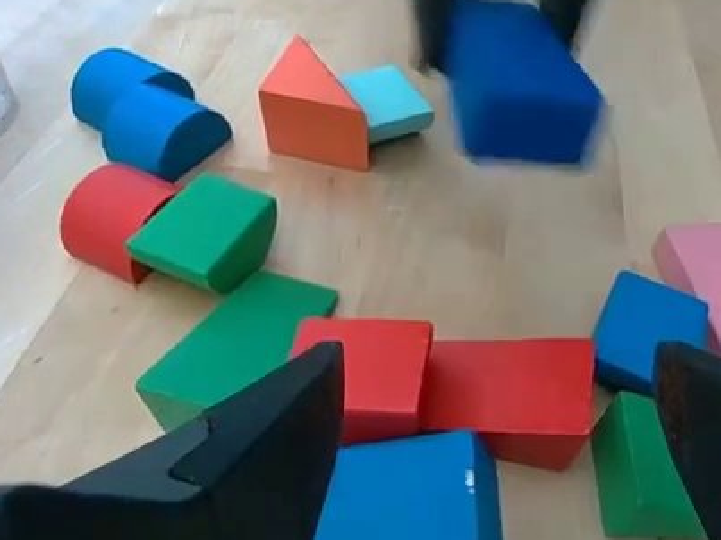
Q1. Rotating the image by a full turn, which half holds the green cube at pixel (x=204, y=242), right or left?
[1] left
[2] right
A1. 1

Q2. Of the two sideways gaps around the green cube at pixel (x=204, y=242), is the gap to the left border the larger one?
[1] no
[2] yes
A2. 1

